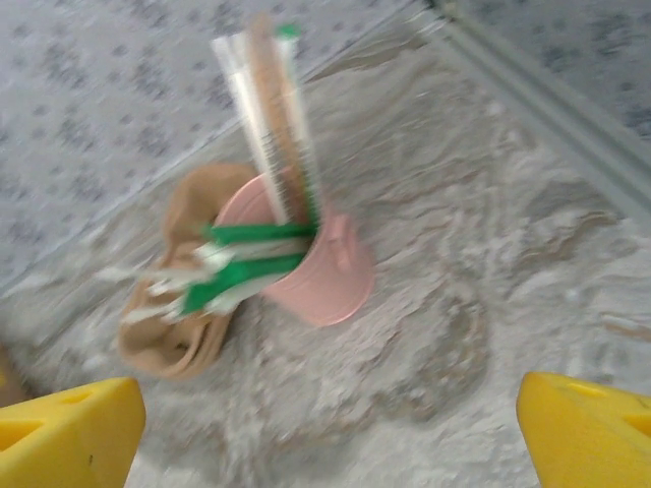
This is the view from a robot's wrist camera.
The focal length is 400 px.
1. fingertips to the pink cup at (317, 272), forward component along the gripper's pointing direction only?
6.9 inches in the pointing direction.
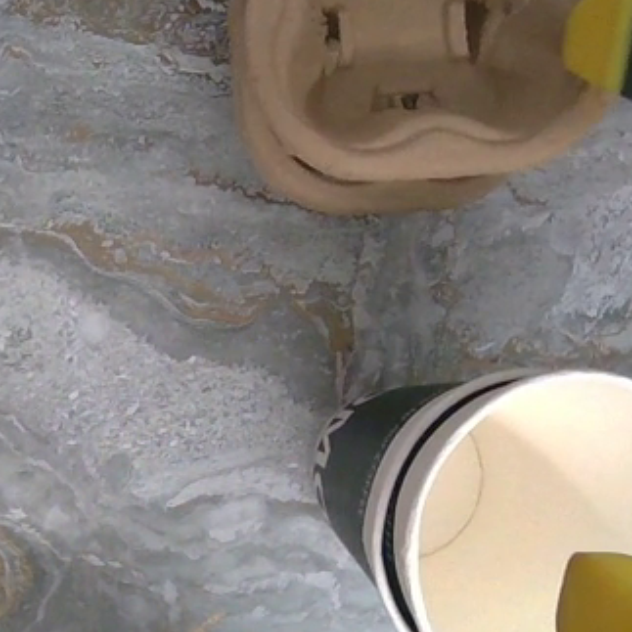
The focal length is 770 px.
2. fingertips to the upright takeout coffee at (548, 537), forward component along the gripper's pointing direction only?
5.0 inches in the pointing direction.
